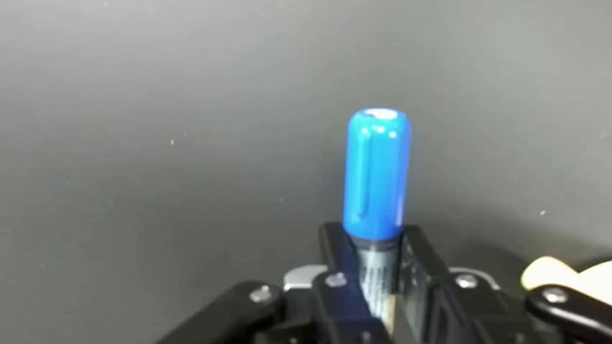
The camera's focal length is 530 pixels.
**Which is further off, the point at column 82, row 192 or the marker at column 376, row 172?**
The point at column 82, row 192

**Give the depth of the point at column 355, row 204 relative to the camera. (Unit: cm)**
16.0 cm

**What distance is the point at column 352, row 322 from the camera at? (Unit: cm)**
10.2 cm

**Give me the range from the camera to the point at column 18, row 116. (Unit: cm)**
25.5 cm

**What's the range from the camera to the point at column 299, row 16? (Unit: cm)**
24.8 cm

